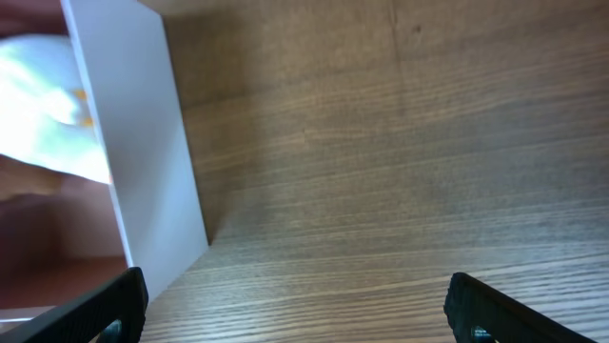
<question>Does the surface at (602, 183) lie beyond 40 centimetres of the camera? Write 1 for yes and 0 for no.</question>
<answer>0</answer>
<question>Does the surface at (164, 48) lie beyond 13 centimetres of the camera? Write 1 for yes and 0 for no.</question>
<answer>1</answer>
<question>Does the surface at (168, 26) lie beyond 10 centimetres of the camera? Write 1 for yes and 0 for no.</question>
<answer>1</answer>
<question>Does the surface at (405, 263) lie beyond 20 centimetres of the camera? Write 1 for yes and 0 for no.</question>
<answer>1</answer>
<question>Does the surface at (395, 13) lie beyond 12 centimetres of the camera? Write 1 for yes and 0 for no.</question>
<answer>1</answer>
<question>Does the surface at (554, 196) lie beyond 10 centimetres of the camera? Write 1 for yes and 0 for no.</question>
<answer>1</answer>
